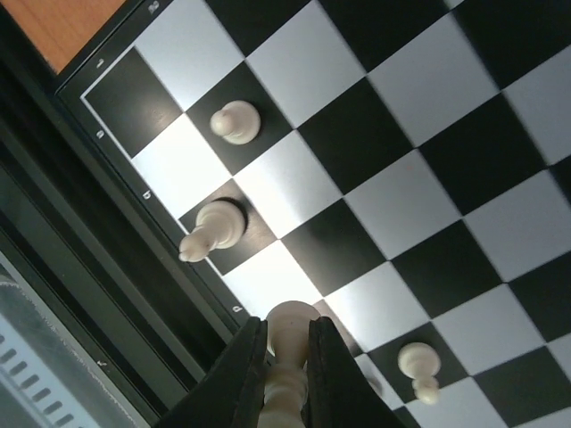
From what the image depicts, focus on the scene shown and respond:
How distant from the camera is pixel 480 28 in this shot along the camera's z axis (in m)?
0.11

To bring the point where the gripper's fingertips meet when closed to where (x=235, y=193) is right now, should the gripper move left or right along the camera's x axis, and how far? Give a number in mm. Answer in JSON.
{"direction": "left", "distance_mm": 21}

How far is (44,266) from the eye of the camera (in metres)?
0.20

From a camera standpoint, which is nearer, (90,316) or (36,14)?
(36,14)

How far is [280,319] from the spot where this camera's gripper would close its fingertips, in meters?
0.005

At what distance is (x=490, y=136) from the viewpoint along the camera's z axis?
121 mm

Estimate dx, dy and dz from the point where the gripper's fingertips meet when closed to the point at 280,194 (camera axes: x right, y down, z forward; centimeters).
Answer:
(-0.3, -4.1, 4.4)

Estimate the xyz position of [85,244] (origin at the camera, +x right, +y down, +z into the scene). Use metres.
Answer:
(-0.108, 0.017, 0.187)

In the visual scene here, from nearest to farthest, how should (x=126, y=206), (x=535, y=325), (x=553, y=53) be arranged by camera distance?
(x=553, y=53) < (x=535, y=325) < (x=126, y=206)

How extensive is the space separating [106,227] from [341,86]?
0.474ft

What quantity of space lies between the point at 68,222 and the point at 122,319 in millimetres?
61

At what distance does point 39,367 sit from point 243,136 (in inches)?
7.96

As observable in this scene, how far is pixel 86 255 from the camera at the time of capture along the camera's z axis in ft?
0.62

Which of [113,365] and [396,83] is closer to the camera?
[396,83]

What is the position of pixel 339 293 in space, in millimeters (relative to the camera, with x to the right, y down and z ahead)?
(22, 34, 146)

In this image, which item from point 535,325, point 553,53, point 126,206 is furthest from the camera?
point 126,206

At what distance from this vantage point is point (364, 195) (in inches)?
5.27

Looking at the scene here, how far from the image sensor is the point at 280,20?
0.12 metres

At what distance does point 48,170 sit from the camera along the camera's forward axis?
181 millimetres

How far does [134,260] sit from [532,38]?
0.20m

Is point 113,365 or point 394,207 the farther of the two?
point 113,365

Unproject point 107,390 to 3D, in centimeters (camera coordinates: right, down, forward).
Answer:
(-10.6, 10.5, 20.5)

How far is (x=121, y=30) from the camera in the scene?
13.3 cm

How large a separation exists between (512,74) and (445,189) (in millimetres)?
43

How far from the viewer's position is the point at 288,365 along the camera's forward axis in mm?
86

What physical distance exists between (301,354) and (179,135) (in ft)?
0.32

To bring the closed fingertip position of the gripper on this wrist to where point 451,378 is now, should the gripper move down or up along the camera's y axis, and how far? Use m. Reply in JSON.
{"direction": "down", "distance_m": 0.037}
